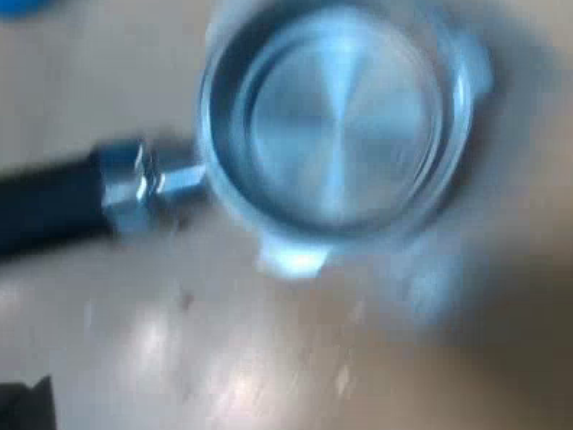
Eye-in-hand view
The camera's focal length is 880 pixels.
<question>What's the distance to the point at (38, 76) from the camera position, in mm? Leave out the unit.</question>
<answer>242</answer>
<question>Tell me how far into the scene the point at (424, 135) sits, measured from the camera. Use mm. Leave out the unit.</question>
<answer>204</answer>
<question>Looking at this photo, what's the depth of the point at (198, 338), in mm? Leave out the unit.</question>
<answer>231</answer>
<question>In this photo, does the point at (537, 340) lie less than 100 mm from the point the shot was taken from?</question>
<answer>No</answer>
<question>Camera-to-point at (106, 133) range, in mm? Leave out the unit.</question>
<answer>237</answer>
